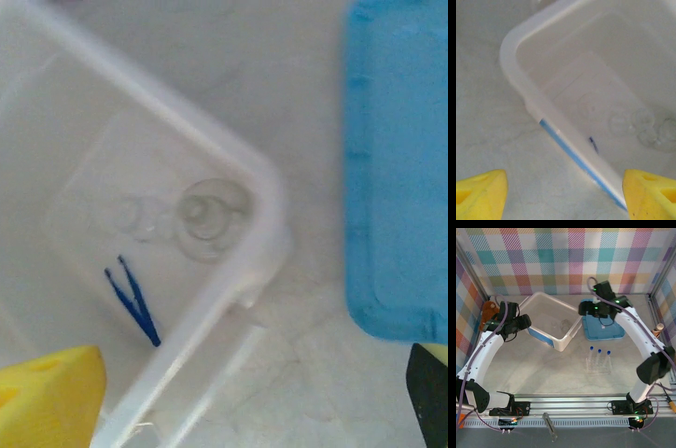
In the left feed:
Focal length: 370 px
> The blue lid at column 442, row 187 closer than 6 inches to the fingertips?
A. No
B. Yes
A
